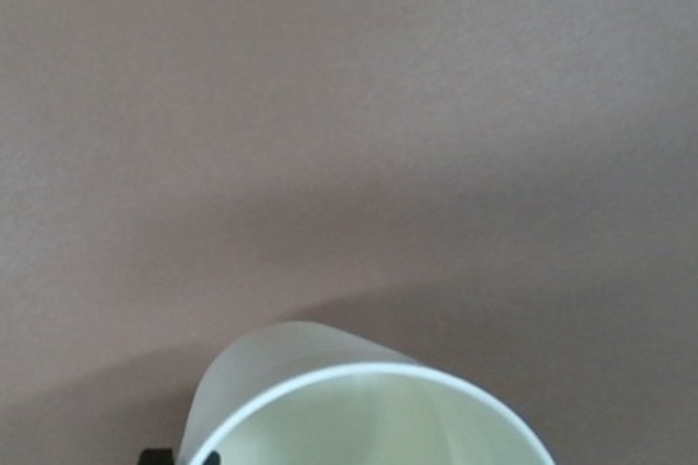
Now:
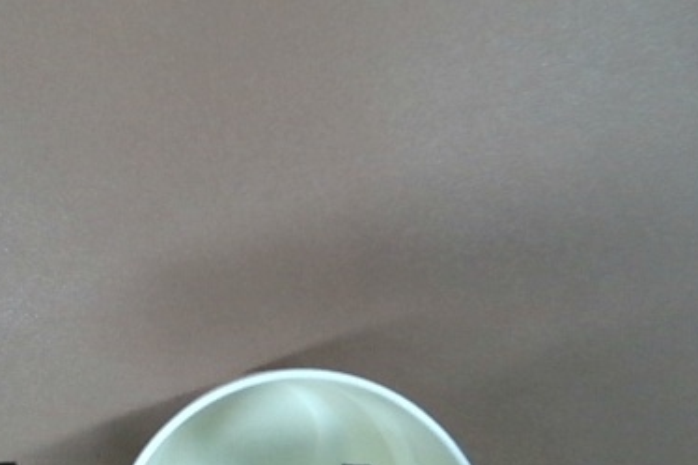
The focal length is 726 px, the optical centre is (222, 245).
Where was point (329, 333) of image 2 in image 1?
[292, 292]
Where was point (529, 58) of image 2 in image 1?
[494, 54]
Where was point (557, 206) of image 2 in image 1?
[505, 191]
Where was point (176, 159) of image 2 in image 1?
[165, 126]
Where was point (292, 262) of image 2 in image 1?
[263, 226]
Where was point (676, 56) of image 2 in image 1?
[628, 62]
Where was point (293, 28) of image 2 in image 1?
[281, 11]
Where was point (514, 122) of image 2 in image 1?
[474, 112]
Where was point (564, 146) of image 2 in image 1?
[518, 137]
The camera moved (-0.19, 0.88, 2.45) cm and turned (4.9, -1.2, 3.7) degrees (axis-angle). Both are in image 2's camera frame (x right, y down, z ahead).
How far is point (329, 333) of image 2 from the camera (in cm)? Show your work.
In image 1: (292, 292)
Lens distortion: small
Corrected for the turn = (292, 292) rotated by (-4.9, 1.2, -3.7) degrees = (313, 350)
Disparity in y = 350 - 333 = 17 px
Pixels from centre = 350 - 245 = 105 px
Depth = (focal length * move down - pixels from centre * move ahead) / disparity = (726 * 0.88 - 105 * 2.45) / 17 = (638.88 - 257.25) / 17 = 381.63 / 17 = 22.4 cm
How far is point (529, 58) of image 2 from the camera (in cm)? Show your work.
In image 1: (494, 54)
Lens distortion: small
Corrected for the turn = (494, 54) rotated by (-4.9, 1.2, -3.7) degrees = (495, 101)
Disparity in y = 101 - 58 = 43 px
Pixels from centre = 101 - 245 = -144 px
Depth = (focal length * move down - pixels from centre * move ahead) / disparity = (726 * 0.88 - (-144) * 2.45) / 43 = (638.88 - (-352.8)) / 43 = 991.68 / 43 = 23.1 cm
